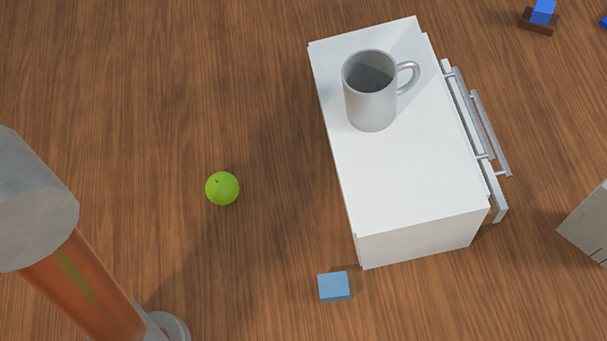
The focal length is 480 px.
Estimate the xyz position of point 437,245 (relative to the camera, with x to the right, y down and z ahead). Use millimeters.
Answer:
(204, 114, 735)

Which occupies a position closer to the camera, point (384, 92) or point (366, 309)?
point (384, 92)

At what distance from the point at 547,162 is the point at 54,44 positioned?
106.3 cm

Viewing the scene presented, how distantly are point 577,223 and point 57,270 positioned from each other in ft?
2.22

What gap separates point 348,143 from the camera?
0.68 m

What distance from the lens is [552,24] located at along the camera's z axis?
0.90m

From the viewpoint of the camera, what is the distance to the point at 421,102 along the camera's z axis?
69.4cm

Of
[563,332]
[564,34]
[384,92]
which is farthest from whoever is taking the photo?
[564,34]

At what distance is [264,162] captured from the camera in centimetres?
89.8

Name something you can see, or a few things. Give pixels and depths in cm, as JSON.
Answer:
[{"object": "mug", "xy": [373, 78], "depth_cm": 68.3}, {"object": "block", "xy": [537, 27], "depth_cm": 91.1}]

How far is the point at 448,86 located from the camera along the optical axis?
0.83m

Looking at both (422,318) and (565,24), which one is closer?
(422,318)

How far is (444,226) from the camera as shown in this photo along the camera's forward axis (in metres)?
0.65

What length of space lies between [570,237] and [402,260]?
258 millimetres

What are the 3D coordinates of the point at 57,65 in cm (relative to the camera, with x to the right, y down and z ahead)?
(-55.1, -23.4, 108.2)

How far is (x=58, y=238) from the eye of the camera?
1.283 ft

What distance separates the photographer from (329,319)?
763 mm

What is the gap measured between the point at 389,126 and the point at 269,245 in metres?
0.30
